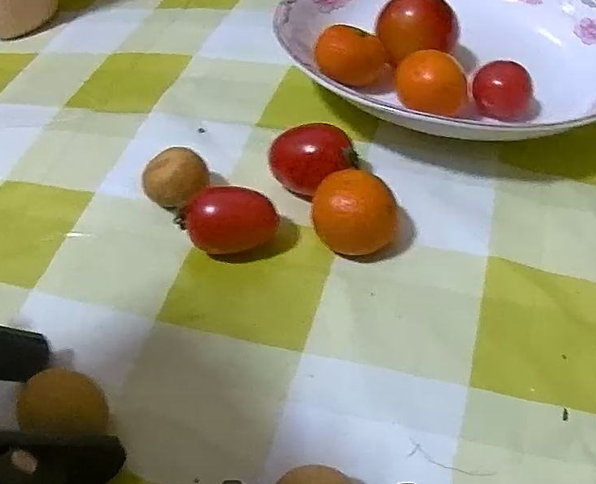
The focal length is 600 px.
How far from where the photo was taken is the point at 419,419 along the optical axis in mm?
181

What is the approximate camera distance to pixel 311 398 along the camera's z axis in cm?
18.9

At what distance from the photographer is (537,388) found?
0.185m

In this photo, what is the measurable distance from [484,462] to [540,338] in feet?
0.173

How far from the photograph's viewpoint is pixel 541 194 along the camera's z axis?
0.244 metres

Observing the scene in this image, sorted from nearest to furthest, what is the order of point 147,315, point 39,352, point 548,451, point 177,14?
point 548,451, point 39,352, point 147,315, point 177,14

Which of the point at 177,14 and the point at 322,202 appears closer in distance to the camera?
the point at 322,202

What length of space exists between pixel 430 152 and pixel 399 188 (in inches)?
1.09

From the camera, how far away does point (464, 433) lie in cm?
17.7

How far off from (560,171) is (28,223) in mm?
238

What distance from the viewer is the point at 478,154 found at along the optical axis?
262 mm

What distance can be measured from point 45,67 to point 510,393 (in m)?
0.319

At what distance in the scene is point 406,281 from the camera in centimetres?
21.8

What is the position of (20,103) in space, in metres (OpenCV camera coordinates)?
(-0.159, -0.086, 0.318)

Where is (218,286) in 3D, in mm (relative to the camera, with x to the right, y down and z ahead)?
(-30, 16, 222)

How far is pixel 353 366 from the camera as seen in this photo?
196mm

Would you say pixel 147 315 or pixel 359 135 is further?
pixel 359 135
